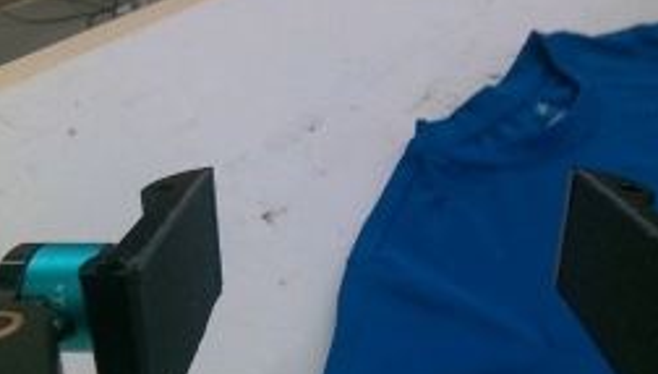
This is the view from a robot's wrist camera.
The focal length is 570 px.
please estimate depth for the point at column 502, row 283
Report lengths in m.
0.23
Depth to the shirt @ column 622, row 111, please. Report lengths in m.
0.32
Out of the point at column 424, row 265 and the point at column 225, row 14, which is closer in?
point at column 424, row 265
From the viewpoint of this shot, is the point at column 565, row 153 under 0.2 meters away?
No.
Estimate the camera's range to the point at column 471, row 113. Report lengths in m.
0.33
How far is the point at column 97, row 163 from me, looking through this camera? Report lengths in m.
0.33
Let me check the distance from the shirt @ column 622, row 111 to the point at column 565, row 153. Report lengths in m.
0.06
